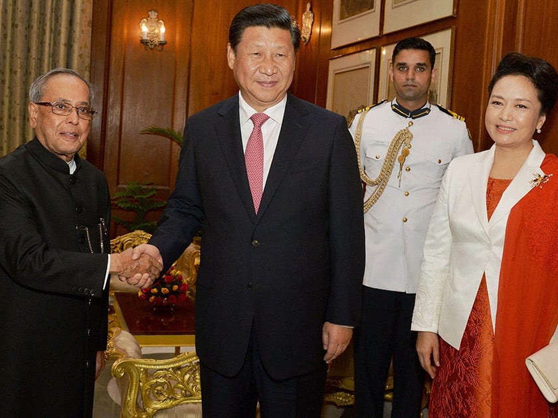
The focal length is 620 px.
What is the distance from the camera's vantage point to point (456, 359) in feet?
6.38

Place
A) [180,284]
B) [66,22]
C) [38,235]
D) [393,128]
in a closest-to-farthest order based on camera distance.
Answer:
[38,235]
[393,128]
[180,284]
[66,22]

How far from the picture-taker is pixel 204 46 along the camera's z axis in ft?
23.4

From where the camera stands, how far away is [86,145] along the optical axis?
677cm

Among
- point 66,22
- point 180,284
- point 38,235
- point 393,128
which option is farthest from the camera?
point 66,22

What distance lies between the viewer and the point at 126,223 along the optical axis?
677cm

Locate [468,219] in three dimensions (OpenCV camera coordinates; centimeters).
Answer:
(60, 3, 194)

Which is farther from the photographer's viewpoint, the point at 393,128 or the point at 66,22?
the point at 66,22

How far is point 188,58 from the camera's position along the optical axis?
711cm

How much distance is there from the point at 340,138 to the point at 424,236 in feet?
3.51

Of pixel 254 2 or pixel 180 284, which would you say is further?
pixel 254 2

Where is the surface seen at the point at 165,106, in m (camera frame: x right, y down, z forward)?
(-1.29, -1.17, 7.07)

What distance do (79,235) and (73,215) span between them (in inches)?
2.5

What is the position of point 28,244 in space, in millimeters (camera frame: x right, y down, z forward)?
(-704, 100, 1746)

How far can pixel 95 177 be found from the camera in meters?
2.09

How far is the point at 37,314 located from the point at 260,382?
0.68m

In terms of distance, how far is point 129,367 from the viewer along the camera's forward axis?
2.85m

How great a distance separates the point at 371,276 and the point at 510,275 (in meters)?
0.96

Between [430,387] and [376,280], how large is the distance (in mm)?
783

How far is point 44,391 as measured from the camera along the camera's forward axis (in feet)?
5.95

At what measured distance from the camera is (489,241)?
74.3 inches

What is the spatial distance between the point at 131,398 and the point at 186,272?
2.26 m

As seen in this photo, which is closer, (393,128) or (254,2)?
(393,128)
